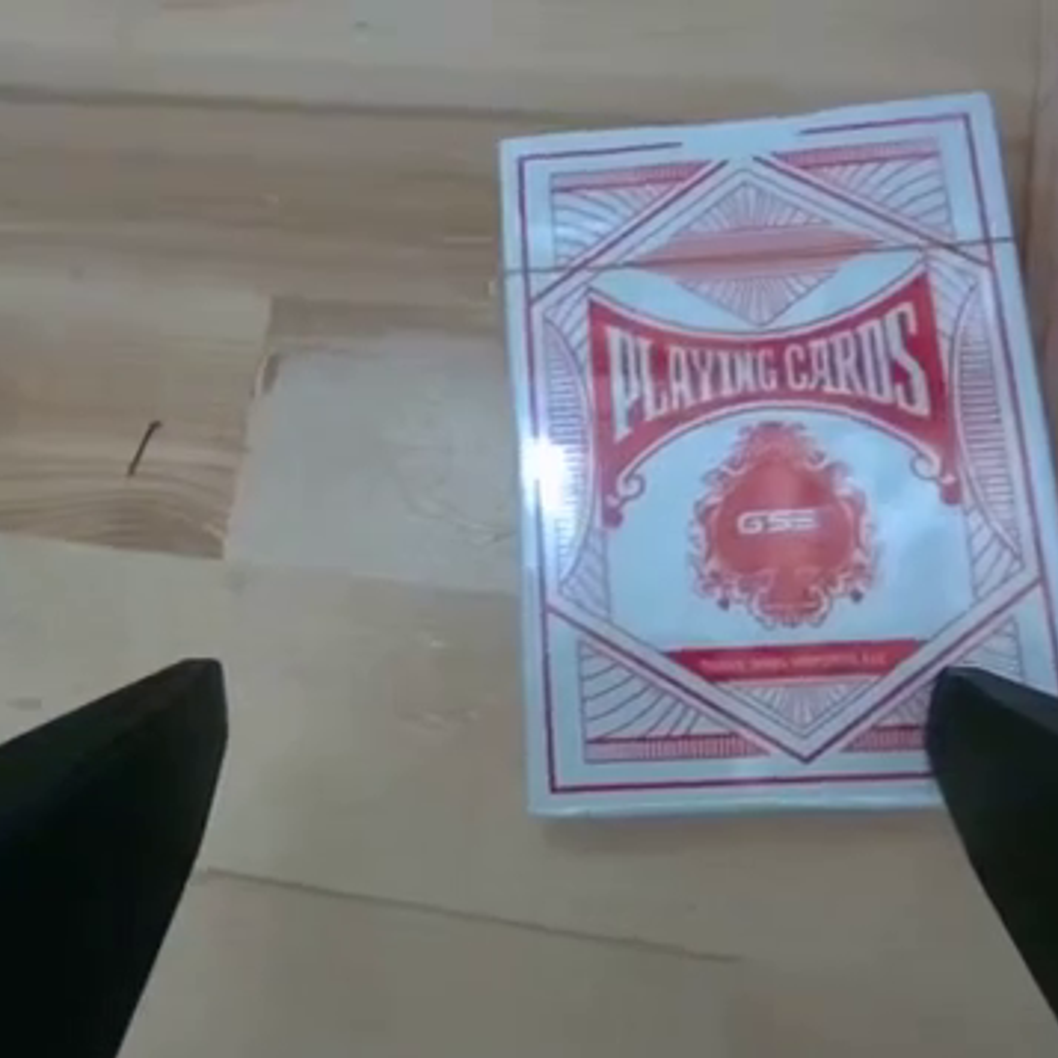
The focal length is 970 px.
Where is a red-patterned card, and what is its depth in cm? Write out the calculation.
Location: (798, 543)
Edge pixels: (774, 120), (812, 803)
Size in the image = sqrt((812 - 774)^2 + (803 - 120)^2) = 684 px
Real size: about 9.0 cm
Distance from the camera = focal length * real size / size in the image = 970 * 9.0 / 684 = 12.8 cm
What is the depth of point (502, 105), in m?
0.157
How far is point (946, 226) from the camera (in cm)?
12.5
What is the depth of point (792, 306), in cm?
12.5
